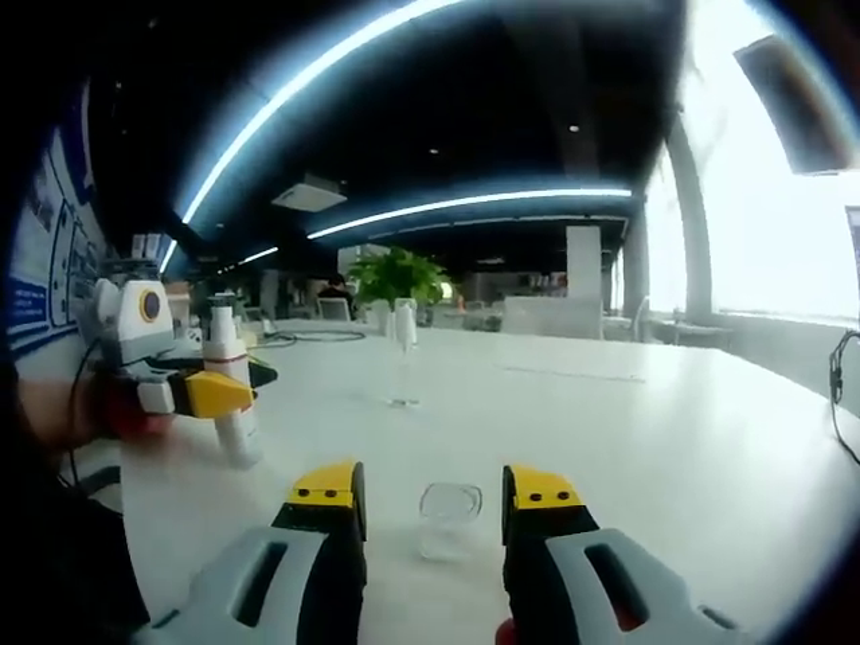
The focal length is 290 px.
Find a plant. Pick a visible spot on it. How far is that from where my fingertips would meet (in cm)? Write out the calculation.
Where the fingertips would meet: pixel (466, 448), depth ≈ 12.8 cm
Plant: pixel (398, 274), depth ≈ 93.0 cm
Forward = object depth - fingertip depth = 93.0 - 12.8 = 80.2 cm
Right of the fingertips ≈ -15.9 cm
Down from the fingertips ≈ -24.7 cm
Straight-line distance = √(forward² + right² + down²) = √(80.2² + (-15.9)² + (-24.7)²) = 85.4 cm
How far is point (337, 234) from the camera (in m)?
5.100
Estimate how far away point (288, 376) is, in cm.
41.8
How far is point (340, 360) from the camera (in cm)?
56.8
